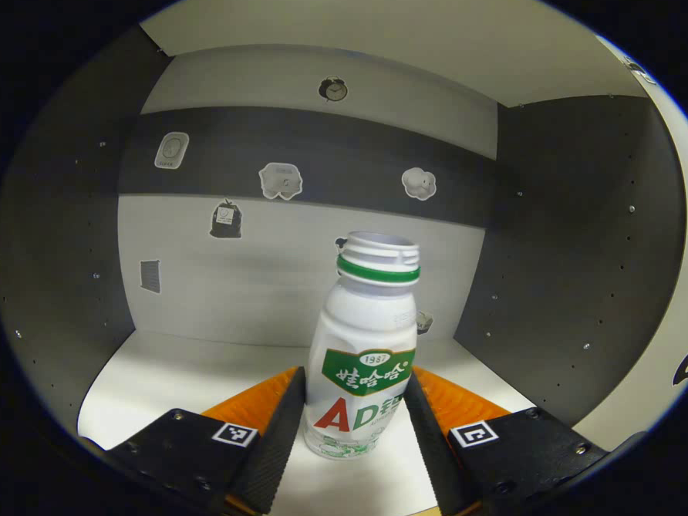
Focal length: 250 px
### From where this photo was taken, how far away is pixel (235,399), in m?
Approximately 0.090m

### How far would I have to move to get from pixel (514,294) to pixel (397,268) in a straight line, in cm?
Approximately 25.9cm

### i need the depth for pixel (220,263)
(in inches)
Approximately 10.0in

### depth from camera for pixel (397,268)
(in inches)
Approximately 3.5in

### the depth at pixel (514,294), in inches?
Approximately 10.0in

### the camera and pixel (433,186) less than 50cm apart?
Yes

